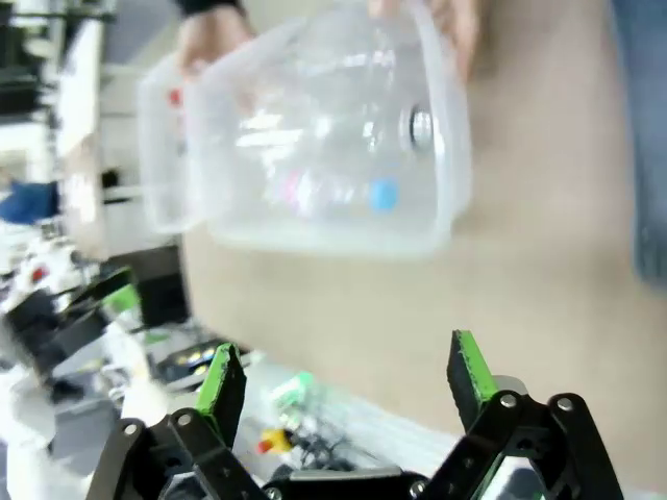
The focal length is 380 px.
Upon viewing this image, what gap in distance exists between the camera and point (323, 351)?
59.5 centimetres

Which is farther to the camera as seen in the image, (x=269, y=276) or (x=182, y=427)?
(x=269, y=276)

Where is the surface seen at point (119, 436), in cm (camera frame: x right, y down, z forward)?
(-6.0, 5.0, 8.5)

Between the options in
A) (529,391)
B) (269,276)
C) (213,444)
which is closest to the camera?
(213,444)

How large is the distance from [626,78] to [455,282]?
0.29 metres

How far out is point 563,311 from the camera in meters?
0.34

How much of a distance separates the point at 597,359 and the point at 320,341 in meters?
0.41

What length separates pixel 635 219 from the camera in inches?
10.73

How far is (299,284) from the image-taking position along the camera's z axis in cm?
60.0

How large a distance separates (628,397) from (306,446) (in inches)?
31.36

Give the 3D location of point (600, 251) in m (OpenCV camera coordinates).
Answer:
(0.257, -0.006, 0.302)

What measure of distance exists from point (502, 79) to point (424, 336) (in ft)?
1.04

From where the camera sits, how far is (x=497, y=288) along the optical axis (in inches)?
15.15

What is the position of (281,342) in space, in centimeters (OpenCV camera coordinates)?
(-9.4, 15.3, 66.9)

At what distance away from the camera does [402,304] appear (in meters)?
0.47

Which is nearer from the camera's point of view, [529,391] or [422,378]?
[529,391]

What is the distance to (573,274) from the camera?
0.33 m

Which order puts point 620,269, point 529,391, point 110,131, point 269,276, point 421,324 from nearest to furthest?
1. point 620,269
2. point 529,391
3. point 421,324
4. point 269,276
5. point 110,131

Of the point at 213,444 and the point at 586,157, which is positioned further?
the point at 586,157

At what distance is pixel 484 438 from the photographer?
8.2cm

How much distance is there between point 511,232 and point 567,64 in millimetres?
186

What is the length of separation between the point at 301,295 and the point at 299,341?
86mm

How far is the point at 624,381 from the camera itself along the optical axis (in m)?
0.29
